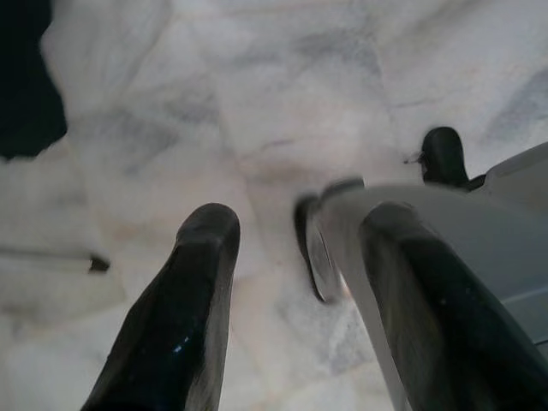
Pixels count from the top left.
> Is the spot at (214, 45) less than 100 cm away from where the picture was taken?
Yes.
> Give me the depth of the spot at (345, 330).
65 cm.
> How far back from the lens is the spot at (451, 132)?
60 cm.
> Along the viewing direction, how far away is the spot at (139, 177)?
61 cm.
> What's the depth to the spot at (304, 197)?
62 cm.
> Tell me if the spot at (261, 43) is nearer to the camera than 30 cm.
No.
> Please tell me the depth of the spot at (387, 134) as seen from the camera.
61 cm.
